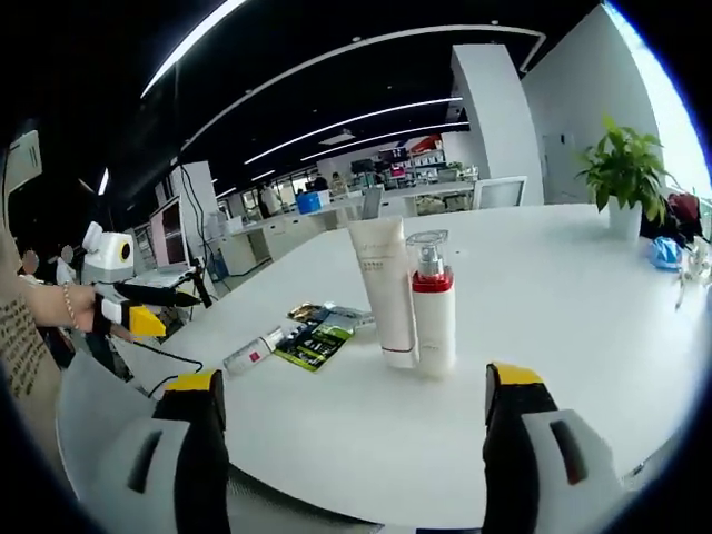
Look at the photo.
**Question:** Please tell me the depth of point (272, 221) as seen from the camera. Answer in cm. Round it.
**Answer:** 303 cm

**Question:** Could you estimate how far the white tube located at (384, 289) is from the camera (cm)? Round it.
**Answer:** 24 cm

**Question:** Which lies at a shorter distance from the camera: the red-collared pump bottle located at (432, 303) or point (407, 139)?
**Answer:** the red-collared pump bottle located at (432, 303)

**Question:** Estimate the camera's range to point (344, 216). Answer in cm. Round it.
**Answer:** 319 cm

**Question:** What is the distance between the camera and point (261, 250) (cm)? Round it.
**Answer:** 388 cm

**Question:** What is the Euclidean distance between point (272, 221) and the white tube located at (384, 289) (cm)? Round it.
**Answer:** 309 cm

